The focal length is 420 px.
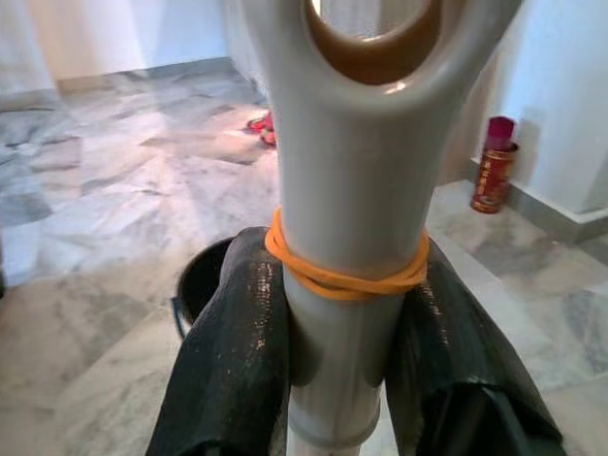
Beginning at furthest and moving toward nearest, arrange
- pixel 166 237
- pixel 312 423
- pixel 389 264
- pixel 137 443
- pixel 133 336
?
pixel 166 237, pixel 133 336, pixel 137 443, pixel 312 423, pixel 389 264

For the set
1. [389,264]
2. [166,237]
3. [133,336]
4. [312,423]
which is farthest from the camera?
[166,237]

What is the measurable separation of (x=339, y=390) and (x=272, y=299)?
0.078 ft

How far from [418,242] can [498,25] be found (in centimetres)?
3.8

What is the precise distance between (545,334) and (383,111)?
110.6cm

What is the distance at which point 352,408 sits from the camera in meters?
0.087

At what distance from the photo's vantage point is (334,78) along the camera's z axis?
0.068 meters

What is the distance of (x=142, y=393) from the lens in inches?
36.09

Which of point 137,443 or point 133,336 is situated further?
point 133,336

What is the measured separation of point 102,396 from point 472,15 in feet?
3.429

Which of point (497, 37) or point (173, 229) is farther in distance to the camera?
point (173, 229)

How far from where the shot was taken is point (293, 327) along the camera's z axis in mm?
70

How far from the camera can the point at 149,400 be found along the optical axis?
905mm

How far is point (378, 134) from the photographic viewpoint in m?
0.071

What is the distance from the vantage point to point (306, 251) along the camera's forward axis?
61mm

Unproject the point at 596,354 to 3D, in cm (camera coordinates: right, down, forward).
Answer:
(65.1, 28.2, 94.8)

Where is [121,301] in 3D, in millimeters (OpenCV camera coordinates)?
(-487, 197, 1123)

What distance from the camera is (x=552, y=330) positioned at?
39.27 inches

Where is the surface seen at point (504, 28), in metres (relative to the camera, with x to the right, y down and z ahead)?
(0.033, -0.033, 0.069)

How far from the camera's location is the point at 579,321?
40.08 inches

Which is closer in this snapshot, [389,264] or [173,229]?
[389,264]

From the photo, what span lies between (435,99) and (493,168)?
4.450 feet

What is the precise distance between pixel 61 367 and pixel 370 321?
1.108 m
